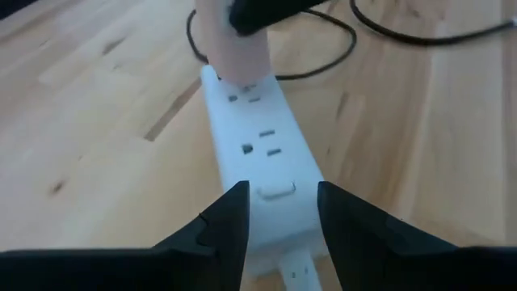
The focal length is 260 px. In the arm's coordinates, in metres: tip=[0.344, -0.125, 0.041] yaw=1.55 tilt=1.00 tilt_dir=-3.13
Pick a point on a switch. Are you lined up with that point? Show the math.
Switch: at (275, 191)
Going straight down, the gripper lands at: (284, 196)
Offset right in the image ≈ -0.004 m
Offset up in the image ≈ 0.002 m
Image right, in the arm's axes = (cos(yaw), sin(yaw)) = (cos(1.55), sin(1.55)) = (0.021, 1.000)
Image up, in the arm's axes = (-sin(yaw), cos(yaw)) = (-1.000, 0.021)
Move = offset right · image right + offset up · image up = -0.004 · (0.021, 1.000) + 0.002 · (-1.000, 0.021) = (-0.002, -0.004) m
New position = tip + move = (0.344, -0.125) + (-0.002, -0.004) = (0.342, -0.129) m
Length of the move = √((-0.002)² + (-0.004)²) = 0.004 m
Lined up (within 0.02 m)? 0.004 < 0.02, so yes
